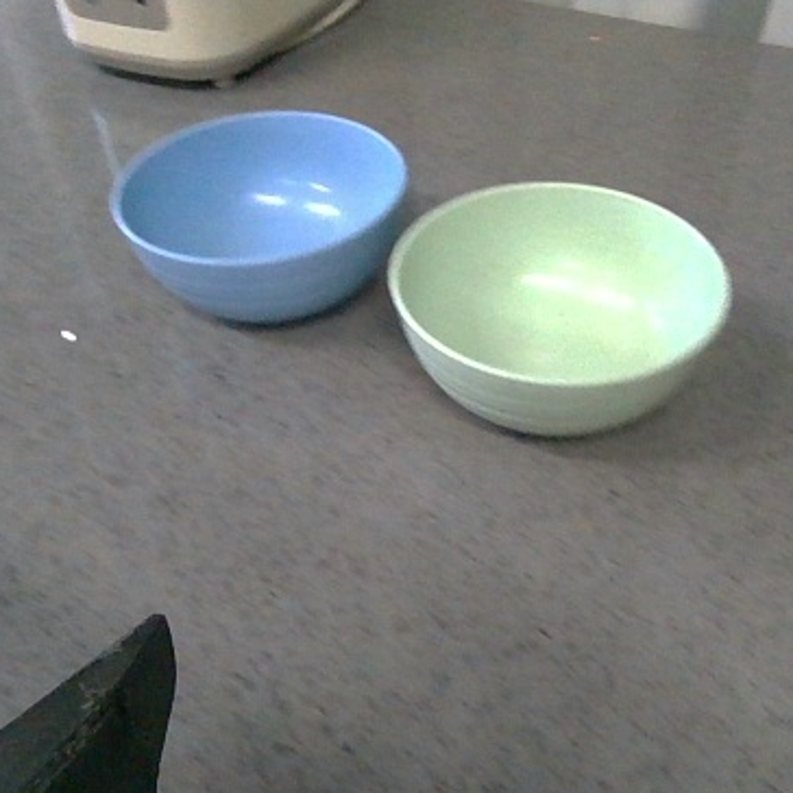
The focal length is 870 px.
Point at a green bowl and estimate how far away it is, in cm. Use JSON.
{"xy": [558, 306], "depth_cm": 40.0}
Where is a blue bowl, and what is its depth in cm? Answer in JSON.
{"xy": [262, 216], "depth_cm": 45.1}
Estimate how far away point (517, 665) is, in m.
0.285
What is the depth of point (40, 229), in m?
0.471
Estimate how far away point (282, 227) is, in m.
0.450
